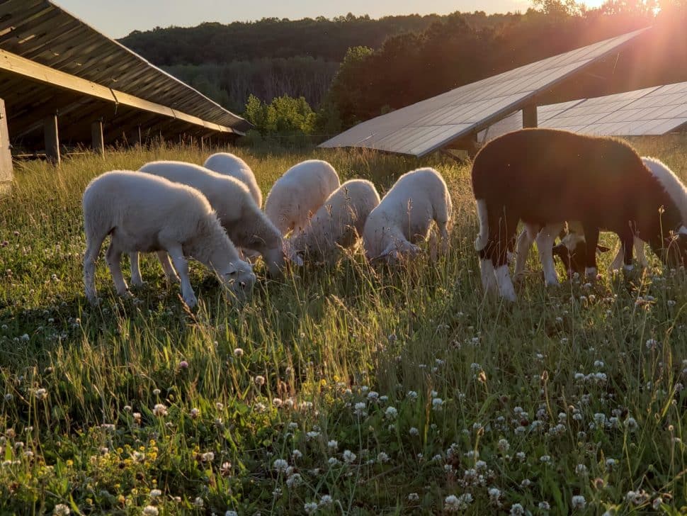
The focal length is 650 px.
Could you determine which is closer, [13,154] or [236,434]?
[236,434]

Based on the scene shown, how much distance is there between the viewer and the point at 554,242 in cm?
647

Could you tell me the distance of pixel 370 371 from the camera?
3.56 metres

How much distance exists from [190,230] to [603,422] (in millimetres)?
4078

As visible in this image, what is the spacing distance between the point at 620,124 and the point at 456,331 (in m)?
12.1

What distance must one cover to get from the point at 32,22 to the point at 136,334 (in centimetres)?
916

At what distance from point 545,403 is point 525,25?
47919 mm

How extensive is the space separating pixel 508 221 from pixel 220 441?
3.10m

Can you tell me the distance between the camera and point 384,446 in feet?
9.05

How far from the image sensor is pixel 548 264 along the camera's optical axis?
18.0 feet

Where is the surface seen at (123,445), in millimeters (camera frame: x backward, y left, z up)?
(-2857, 970, -826)

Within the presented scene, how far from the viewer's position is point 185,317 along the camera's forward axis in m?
4.72

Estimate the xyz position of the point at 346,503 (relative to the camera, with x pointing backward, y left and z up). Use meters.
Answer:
(-2.43, -0.01, -0.92)

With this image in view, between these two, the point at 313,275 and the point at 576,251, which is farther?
the point at 313,275

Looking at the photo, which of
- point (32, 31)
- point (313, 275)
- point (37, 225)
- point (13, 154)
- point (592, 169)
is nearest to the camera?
point (592, 169)

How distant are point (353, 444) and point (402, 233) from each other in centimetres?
428

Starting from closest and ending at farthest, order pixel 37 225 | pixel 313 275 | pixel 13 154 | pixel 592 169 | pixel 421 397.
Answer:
1. pixel 421 397
2. pixel 592 169
3. pixel 313 275
4. pixel 37 225
5. pixel 13 154

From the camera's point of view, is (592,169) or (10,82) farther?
(10,82)

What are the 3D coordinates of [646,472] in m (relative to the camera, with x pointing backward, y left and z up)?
(-2.41, -1.13, -0.80)

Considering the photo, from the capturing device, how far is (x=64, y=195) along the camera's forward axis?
10.2 m

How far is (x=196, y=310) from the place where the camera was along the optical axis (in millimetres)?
5402

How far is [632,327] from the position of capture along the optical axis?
3848mm

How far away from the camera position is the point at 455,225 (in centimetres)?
743
